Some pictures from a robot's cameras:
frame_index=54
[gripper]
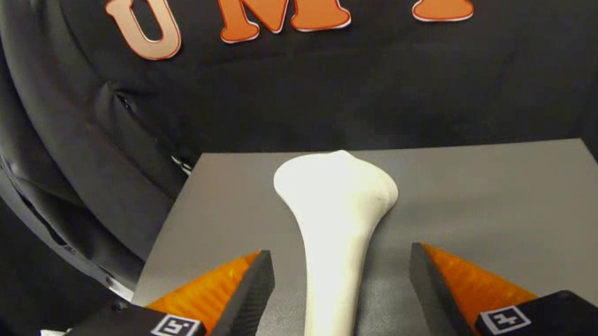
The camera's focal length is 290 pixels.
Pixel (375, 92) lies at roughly 865 millimetres from the camera.
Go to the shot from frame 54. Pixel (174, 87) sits 1054 millimetres from the camera.
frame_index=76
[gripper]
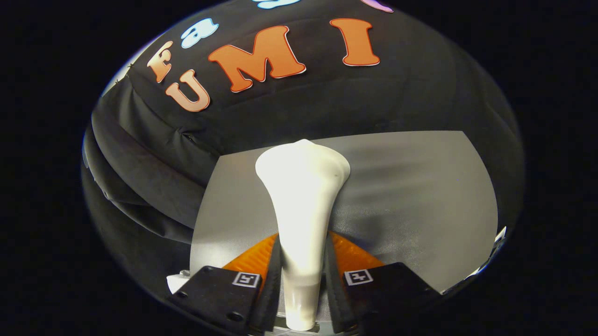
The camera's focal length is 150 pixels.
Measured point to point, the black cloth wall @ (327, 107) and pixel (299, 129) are 238 millimetres apart.
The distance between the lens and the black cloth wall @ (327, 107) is 735 millimetres.
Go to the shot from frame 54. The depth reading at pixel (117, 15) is 782 millimetres.
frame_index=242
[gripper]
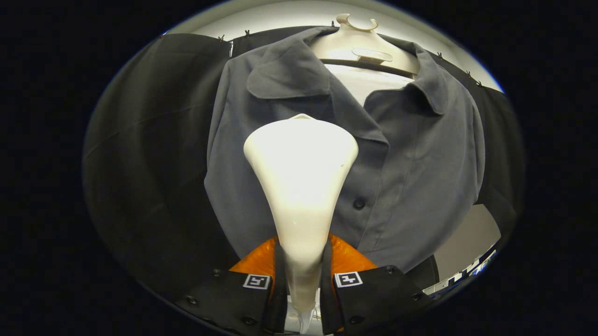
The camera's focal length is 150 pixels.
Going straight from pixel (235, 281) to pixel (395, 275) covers 88 millimetres.
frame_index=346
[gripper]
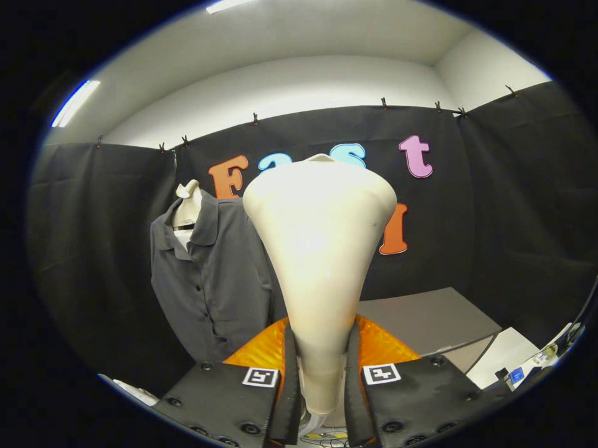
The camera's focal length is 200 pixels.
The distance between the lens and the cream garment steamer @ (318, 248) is 104 millimetres.
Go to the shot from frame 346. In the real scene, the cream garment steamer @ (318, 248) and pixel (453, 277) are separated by 1354 millimetres, point to point.
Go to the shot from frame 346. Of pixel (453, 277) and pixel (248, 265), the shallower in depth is pixel (248, 265).
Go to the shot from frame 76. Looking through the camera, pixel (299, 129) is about 899 millimetres away.
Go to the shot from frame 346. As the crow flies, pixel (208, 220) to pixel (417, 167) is 1076 millimetres.
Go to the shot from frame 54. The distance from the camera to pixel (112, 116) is 1163 millimetres.
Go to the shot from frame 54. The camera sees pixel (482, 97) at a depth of 779 millimetres.
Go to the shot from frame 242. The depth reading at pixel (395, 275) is 54 millimetres.
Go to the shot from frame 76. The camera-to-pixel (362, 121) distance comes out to 784 millimetres.
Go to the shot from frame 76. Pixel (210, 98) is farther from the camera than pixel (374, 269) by 612 millimetres.
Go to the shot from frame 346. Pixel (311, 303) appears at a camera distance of 103 millimetres.
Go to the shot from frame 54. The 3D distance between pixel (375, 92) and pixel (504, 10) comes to 509 millimetres.
